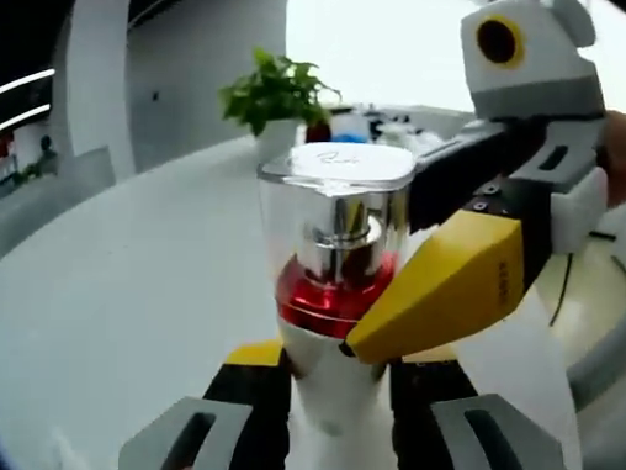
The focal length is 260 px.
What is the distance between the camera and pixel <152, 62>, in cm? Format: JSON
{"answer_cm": 205.1}
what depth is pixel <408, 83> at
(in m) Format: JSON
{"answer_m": 1.695}
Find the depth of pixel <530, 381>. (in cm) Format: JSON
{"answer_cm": 13.1}
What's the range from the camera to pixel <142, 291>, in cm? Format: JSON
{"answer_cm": 26.6}
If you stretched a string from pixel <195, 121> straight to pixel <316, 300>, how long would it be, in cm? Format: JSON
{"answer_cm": 279.1}
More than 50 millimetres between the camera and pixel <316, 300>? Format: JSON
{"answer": true}
